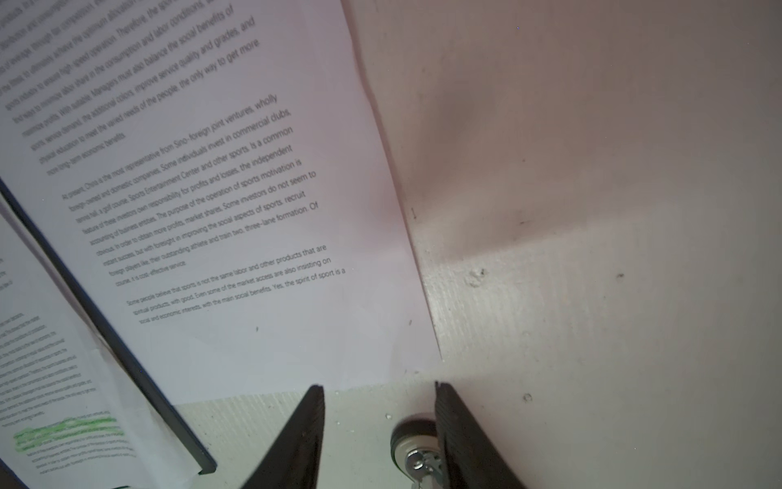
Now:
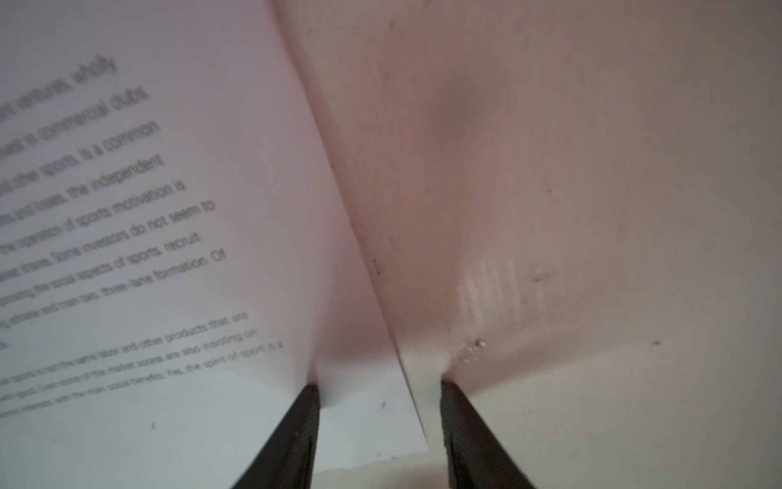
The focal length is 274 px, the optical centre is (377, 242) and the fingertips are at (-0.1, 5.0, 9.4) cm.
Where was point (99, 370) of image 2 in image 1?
[232, 284]
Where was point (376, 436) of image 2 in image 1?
[404, 349]
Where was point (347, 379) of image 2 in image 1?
[385, 299]
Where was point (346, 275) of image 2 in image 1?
[389, 220]
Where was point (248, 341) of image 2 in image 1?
[324, 266]
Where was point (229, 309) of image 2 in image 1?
[316, 242]
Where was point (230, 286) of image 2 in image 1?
[318, 226]
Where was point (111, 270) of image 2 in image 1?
[253, 214]
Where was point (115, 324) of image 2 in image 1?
[248, 251]
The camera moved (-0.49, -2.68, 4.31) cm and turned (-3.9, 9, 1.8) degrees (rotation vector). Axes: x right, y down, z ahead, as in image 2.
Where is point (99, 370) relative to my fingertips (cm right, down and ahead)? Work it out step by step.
Same point in image 1: (232, 284)
Lens distortion: small
Corrected for the turn = (232, 284) rotated by (3.9, -9, -1.8) degrees = (174, 274)
Parallax in y = 274 - 370 = -96 px
Pixels from centre = 274 - 242 = 32 px
Depth = (focal length * move down - pixels from centre * move ahead) / parallax = (274 * (-2.68) - 32 * 4.31) / (-96) = (-734.32 - 137.92) / (-96) = -872.24 / (-96) = 9.1 cm
Right of the camera ~ -9.2 cm
Down from the camera ~ 4.0 cm
From the fingertips = (right, down, depth) - fingertips = (-9.2, 4.0, 9.1) - (-0.1, 5.0, 9.4) = (-9.1, -1.0, -0.3) cm
Would closing now pinch that exact spot? no
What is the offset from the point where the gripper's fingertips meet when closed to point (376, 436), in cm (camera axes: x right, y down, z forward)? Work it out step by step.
Same point in image 1: (404, 349)
Lens distortion: small
Corrected for the turn = (404, 349) rotated by (3.9, -9, -1.8) degrees = (364, 327)
Parallax in y = 327 - 436 = -109 px
Pixels from centre = 327 - 242 = 85 px
Depth = (focal length * move down - pixels from centre * move ahead) / parallax = (274 * (-2.68) - 85 * 4.31) / (-109) = (-734.32 - 366.35) / (-109) = -1100.67 / (-109) = 10.1 cm
Right of the camera ~ 0.0 cm
Down from the camera ~ 6.7 cm
From the fingertips = (right, down, depth) - fingertips = (0.0, 6.7, 10.1) - (-0.1, 5.0, 9.4) = (0.1, 1.7, 0.7) cm
Would closing now pinch that exact spot? maybe
